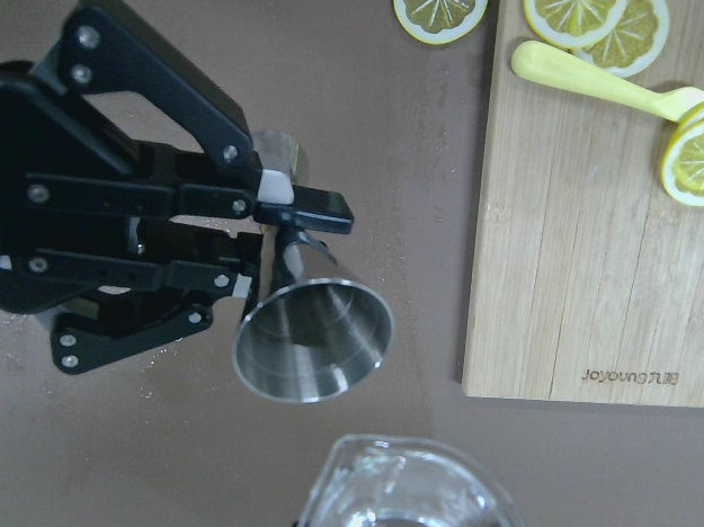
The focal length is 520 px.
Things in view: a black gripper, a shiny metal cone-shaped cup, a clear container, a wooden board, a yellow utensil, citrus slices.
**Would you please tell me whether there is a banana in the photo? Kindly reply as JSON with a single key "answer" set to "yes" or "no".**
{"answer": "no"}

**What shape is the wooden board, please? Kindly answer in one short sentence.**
The wooden board looks rectangular with straight edges.

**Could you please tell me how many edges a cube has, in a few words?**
It has twelve edges

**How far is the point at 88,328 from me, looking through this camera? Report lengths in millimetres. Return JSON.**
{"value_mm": 198}

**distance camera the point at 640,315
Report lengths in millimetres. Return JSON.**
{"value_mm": 370}

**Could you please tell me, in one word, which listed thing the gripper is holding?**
Cup

